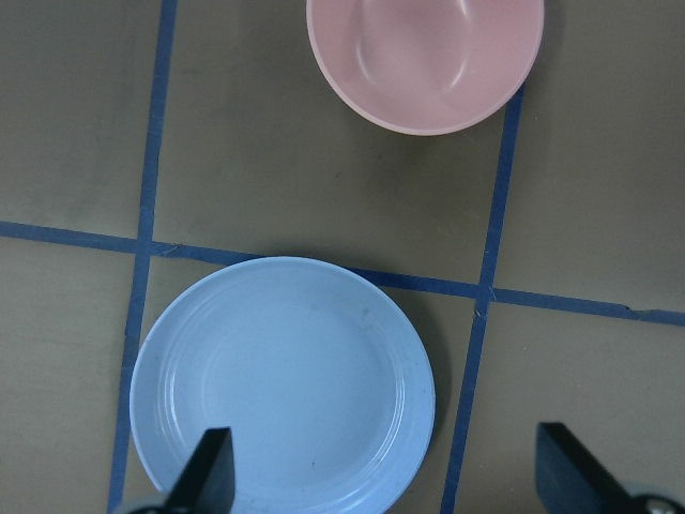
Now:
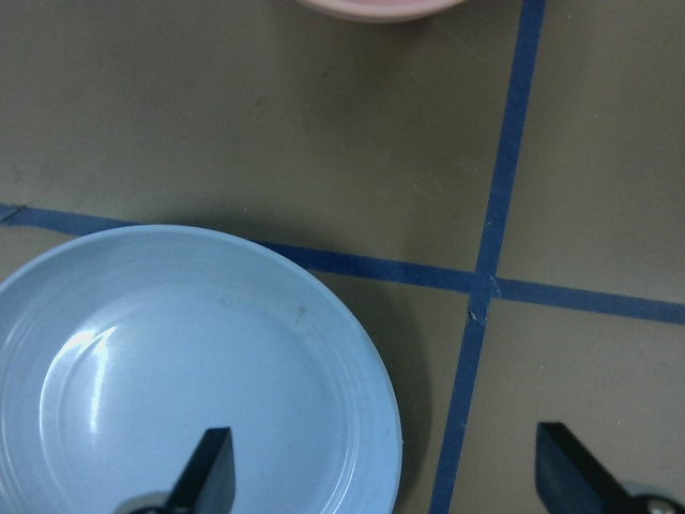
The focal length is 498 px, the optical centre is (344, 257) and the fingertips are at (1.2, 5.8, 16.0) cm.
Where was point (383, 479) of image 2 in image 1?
[421, 424]
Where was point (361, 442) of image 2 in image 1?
[405, 399]
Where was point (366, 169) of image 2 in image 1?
[406, 217]
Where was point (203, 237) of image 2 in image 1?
[305, 264]
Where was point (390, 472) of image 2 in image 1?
[426, 419]
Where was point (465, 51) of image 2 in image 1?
[469, 142]
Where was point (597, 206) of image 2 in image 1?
[558, 239]
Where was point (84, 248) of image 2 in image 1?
[227, 274]
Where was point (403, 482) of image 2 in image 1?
[435, 426]
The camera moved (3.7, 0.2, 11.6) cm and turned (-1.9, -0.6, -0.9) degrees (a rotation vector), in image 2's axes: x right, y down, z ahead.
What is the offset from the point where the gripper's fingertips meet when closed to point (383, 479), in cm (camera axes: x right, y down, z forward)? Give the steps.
Same point in image 1: (421, 424)
Lens distortion: small
Corrected for the turn = (421, 424) rotated by (1.9, 0.6, 0.9) degrees = (423, 407)
Disparity in y = 407 - 479 = -72 px
Pixels from centre = 407 - 257 = 150 px
Depth = (focal length * move down - pixels from centre * move ahead) / disparity = (498 * 0.2 - 150 * 11.6) / (-72) = (99.6 - 1740) / (-72) = -1640.4 / (-72) = 22.8 cm
Right of the camera = (x - centre x) * depth / focal length = (383 - 344) * 22.8 / 498 = 1.8 cm
Down from the camera = (y - centre y) * depth / focal length = (479 - 257) * 22.8 / 498 = 10.2 cm
From the fingertips = (right, down, depth) - fingertips = (1.8, 10.2, 22.8) - (1.2, 5.8, 16.0) = (0.6, 4.4, 6.8) cm
If I closed now, would that point be between the fingertips? no
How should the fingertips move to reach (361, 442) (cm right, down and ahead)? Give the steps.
Same point in image 1: (405, 399)
Lens distortion: small
Corrected for the turn = (405, 399) rotated by (1.9, 0.6, 0.9) degrees = (408, 382)
Disparity in y = 382 - 442 = -60 px
Pixels from centre = 382 - 257 = 125 px
Depth = (focal length * move down - pixels from centre * move ahead) / disparity = (498 * 0.2 - 125 * 11.6) / (-60) = (99.6 - 1450) / (-60) = -1350.4 / (-60) = 22.5 cm
Right of the camera = (x - centre x) * depth / focal length = (361 - 344) * 22.5 / 498 = 0.8 cm
Down from the camera = (y - centre y) * depth / focal length = (442 - 257) * 22.5 / 498 = 8.4 cm
From the fingertips = (right, down, depth) - fingertips = (0.8, 8.4, 22.5) - (1.2, 5.8, 16.0) = (-0.4, 2.6, 6.5) cm
If I closed now, would that point be between the fingertips? no
